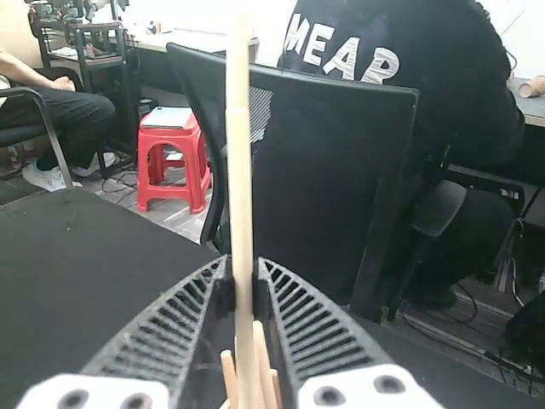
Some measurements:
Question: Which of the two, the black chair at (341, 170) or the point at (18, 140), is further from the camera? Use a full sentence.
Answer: Between the black chair at (341, 170) and the point at (18, 140), the one lying at greater depth is the point at (18, 140).

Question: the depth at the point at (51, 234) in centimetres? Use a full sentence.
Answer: In this image, the depth of the point at (51, 234) is roughly 50.8cm.

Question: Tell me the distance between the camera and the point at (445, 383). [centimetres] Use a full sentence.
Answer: The distance between the camera and the point at (445, 383) comes out to 35.0cm.

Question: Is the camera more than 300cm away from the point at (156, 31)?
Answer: No

